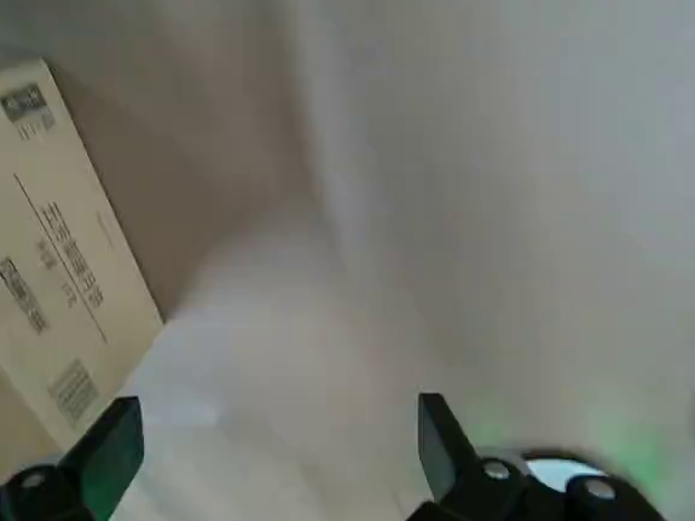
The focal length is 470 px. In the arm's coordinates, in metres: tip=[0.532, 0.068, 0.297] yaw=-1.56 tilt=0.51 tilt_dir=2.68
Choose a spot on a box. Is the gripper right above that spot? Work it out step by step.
Box: at (51, 252)
Where the gripper would land: (384, 120)
Error right in the picture ≈ -0.258 m
Error up in the picture ≈ -0.091 m
Picture right, in the arm's axes = (cos(yaw), sin(yaw)) = (cos(-1.56), sin(-1.56)) = (0.011, -1.000)
Picture up, in the arm's axes = (-sin(yaw), cos(yaw)) = (1.000, 0.011)
Move = error right × picture right + error up × picture up = -0.258 × (0.011, -1.000) + (-0.091) × (1.000, 0.011) = (-0.094, 0.257) m
Target = tip + move = (0.532, 0.068) + (-0.094, 0.257) = (0.438, 0.325) m
Length of the move = √((-0.094)² + 0.257²) = 0.274 m
Lined up (within 0.02 m)? 0.274 ≥ 0.02, so no
